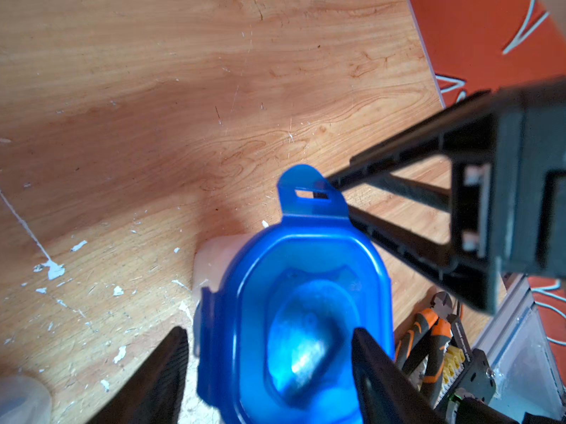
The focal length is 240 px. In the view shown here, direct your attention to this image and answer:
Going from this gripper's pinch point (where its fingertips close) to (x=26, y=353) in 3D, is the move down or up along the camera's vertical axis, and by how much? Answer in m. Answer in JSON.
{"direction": "down", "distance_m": 0.042}

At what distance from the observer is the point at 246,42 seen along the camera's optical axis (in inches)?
9.78

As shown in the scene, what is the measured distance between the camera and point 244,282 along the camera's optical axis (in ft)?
0.283

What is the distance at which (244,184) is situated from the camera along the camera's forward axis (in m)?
0.234

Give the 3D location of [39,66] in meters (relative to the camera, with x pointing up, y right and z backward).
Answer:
(0.103, -0.184, -0.167)

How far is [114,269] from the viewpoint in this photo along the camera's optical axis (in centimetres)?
18.0

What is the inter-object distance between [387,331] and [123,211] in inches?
7.76

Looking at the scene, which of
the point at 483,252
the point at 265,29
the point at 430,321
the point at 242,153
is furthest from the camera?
the point at 430,321

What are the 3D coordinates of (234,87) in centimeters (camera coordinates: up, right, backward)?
(11.9, -5.1, -23.8)

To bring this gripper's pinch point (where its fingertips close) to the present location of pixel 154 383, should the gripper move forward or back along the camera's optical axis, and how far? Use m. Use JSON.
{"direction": "back", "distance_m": 0.034}

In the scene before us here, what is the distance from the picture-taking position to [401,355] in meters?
0.302

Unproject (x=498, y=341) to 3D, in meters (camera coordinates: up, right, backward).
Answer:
(-0.200, 0.356, -0.416)

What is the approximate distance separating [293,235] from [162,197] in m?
0.150

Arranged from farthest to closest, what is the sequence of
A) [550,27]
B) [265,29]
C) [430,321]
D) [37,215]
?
[550,27] > [430,321] > [265,29] > [37,215]

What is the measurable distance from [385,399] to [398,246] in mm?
72

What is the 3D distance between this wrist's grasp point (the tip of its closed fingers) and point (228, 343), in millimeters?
21

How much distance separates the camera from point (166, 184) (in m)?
0.202

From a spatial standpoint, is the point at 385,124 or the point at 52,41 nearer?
the point at 52,41

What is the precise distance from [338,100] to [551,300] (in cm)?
55.0

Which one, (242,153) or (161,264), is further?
(242,153)

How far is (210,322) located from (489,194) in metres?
0.107

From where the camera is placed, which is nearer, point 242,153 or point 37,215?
point 37,215

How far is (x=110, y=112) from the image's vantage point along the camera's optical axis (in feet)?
0.612

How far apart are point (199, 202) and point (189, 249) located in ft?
0.131

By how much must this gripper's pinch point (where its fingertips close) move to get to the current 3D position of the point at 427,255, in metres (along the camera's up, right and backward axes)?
(0.030, 0.069, -0.014)

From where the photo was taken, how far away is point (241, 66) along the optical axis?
24.4cm

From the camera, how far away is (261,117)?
24.9cm
